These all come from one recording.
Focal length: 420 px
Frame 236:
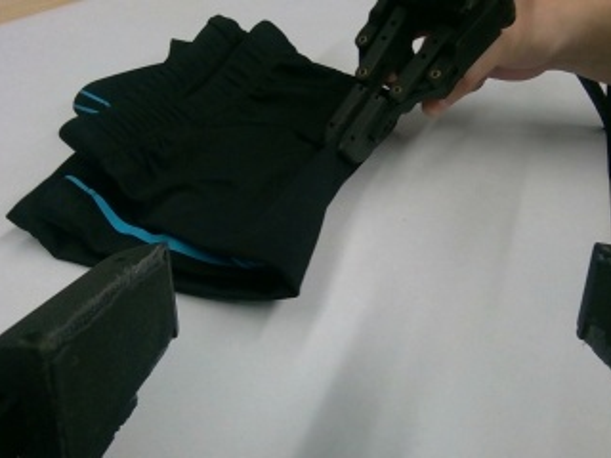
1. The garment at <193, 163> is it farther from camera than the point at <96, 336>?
Yes
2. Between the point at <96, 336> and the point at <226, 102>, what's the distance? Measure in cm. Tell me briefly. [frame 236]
About 24.9 cm.
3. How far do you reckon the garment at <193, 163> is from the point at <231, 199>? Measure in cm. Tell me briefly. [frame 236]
Around 3.7 cm, point to point.
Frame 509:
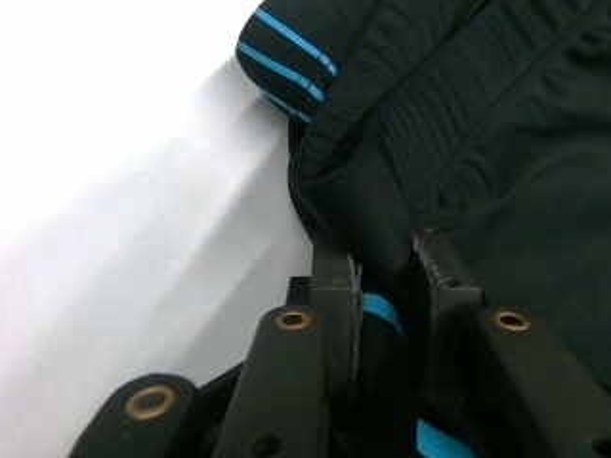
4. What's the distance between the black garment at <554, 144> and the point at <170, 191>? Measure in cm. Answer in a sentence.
I'd say 13.7 cm.
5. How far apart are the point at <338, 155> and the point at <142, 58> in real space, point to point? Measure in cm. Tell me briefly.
About 8.4 cm apart.
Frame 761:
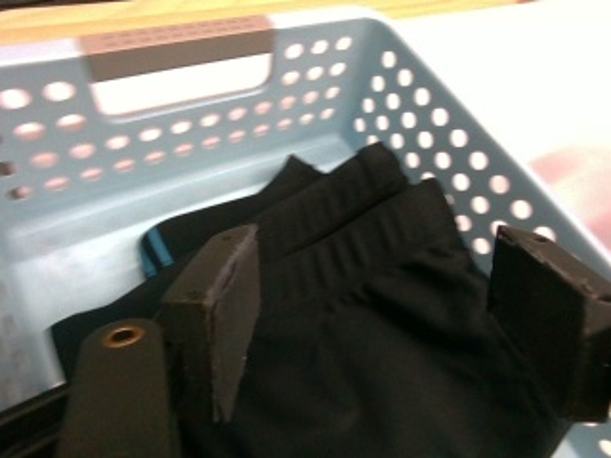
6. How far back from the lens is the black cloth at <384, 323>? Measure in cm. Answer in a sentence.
The depth is 19.4 cm.
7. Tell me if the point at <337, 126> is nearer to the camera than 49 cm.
Yes
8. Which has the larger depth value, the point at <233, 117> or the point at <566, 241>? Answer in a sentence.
That's the point at <233, 117>.
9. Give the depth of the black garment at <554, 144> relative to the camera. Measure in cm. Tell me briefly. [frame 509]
14.8 cm from the camera.
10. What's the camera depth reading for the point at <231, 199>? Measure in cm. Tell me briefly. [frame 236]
23.8 cm.
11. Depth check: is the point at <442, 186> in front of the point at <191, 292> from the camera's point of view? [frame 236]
No
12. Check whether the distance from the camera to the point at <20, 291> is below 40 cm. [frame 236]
Yes
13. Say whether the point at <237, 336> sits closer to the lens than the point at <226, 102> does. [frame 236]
Yes
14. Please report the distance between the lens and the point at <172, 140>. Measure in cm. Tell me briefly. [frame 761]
Close to 21.8 cm.
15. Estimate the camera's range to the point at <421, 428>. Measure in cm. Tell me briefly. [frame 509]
Somewhere near 7.3 cm.
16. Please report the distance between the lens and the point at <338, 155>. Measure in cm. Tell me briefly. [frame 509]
Looks like 9.6 cm.
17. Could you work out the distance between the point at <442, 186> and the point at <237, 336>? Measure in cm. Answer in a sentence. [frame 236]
They're about 17.3 cm apart.
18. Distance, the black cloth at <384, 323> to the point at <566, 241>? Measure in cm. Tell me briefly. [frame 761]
About 8.7 cm.
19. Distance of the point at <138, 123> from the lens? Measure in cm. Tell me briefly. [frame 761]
20.1 cm, roughly.
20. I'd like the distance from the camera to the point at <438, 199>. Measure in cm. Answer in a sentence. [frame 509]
The camera is 12.8 cm from the point at <438, 199>.
